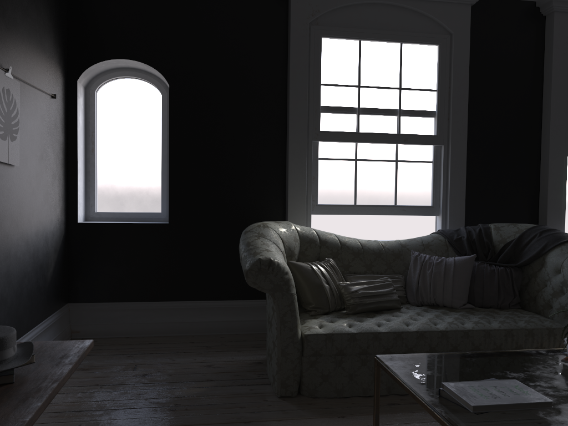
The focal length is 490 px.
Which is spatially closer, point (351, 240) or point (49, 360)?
point (49, 360)

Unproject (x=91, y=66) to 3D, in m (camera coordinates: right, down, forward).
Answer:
(-1.78, -1.45, 4.54)

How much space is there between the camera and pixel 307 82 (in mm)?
4728

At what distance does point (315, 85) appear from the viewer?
477 centimetres

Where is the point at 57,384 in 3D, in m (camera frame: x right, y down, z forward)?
(-0.72, 0.51, 1.56)

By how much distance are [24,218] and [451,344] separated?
3.14 meters

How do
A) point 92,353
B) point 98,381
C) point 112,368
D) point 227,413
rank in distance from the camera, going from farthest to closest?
1. point 92,353
2. point 112,368
3. point 98,381
4. point 227,413

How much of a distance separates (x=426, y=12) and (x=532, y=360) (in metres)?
3.76

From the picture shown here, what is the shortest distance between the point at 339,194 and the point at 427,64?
1.60 m

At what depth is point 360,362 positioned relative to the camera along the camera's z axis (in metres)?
3.34

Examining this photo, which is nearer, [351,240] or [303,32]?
[351,240]

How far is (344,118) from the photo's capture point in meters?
4.86

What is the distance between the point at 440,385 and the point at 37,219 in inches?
124

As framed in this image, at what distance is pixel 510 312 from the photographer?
12.7 feet

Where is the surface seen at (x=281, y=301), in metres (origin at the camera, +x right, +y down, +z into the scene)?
(-0.02, 0.52, 3.23)

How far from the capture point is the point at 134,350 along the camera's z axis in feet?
14.0

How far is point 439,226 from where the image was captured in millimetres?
5076

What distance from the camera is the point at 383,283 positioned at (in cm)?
395

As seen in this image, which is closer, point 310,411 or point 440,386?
point 440,386

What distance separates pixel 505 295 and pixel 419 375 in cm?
233

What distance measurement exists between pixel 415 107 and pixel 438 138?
1.28 feet

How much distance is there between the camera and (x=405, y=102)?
4.95m

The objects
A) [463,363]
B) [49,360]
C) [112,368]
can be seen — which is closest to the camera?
[49,360]
